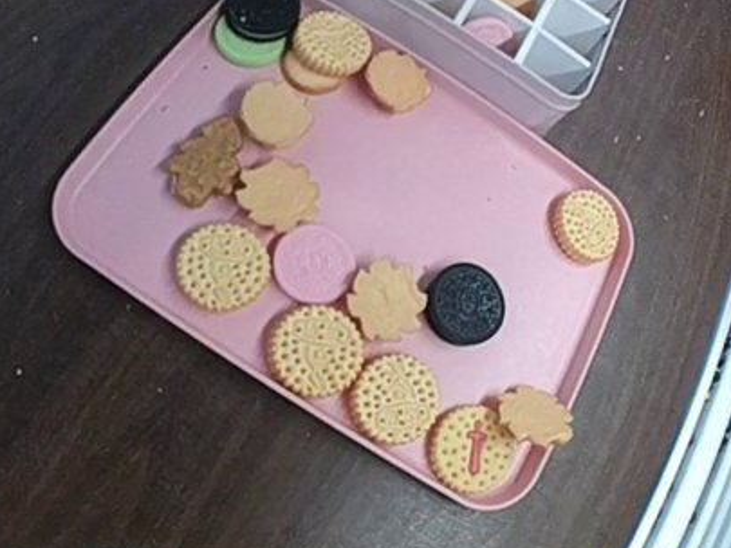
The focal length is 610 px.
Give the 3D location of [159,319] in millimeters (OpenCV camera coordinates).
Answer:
(-106, 24, 302)

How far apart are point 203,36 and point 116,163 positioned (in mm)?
98

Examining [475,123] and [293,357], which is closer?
[293,357]

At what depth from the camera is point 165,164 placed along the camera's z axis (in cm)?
32.0

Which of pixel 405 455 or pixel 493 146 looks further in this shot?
pixel 493 146

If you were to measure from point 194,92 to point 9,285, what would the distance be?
15.3 centimetres

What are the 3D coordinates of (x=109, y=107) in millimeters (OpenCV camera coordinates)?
(-148, -98, 324)

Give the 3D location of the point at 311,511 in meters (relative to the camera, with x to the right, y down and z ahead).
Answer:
(-0.027, 0.122, 0.296)

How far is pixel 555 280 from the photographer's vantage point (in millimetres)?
363

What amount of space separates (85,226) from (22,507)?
0.502 ft

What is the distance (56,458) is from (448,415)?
20.6 cm

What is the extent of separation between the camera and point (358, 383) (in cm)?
30.6

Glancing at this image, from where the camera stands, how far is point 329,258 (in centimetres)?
32.5

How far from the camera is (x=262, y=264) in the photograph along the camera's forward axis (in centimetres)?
31.0

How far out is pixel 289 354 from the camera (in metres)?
0.30

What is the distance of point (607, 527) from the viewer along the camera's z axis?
33.4 centimetres

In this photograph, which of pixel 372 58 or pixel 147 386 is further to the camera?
pixel 372 58

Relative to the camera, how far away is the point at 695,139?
0.44 m

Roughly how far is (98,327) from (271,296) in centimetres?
9.3

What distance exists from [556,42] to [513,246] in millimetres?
132

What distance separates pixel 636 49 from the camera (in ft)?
1.46
